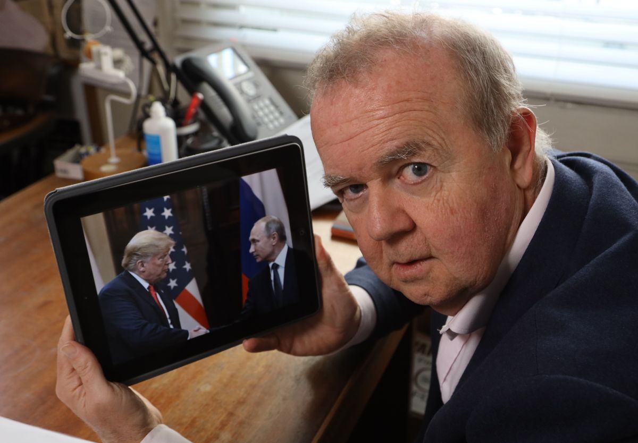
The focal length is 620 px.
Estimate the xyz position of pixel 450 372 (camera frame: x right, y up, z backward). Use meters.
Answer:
(0.21, -0.24, -0.98)

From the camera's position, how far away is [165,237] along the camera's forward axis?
792 millimetres

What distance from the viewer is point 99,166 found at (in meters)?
1.51

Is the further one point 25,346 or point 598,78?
point 598,78

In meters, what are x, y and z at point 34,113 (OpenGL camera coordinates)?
(-1.03, 0.39, -2.27)

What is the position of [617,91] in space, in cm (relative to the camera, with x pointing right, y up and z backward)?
(76, 33, -160)

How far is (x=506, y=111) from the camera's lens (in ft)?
2.60

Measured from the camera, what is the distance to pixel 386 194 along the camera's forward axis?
0.78 meters

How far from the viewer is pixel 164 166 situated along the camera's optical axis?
76 centimetres

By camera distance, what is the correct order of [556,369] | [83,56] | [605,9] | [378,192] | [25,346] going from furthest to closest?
1. [83,56]
2. [605,9]
3. [25,346]
4. [378,192]
5. [556,369]

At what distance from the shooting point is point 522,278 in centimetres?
79

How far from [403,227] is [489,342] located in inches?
7.5

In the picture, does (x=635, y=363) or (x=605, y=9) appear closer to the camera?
(x=635, y=363)

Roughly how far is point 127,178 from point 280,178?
8.1 inches

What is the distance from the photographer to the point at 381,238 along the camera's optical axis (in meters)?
0.78

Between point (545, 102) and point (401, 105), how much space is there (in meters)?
1.10

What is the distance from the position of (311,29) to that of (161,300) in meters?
1.26

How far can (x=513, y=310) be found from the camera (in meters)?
0.79

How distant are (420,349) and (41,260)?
1071 mm

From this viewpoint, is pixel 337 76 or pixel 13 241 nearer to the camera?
pixel 337 76

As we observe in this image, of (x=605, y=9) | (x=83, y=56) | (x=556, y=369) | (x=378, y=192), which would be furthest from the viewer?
(x=83, y=56)

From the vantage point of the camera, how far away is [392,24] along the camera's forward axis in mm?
789

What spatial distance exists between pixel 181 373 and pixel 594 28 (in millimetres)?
1322
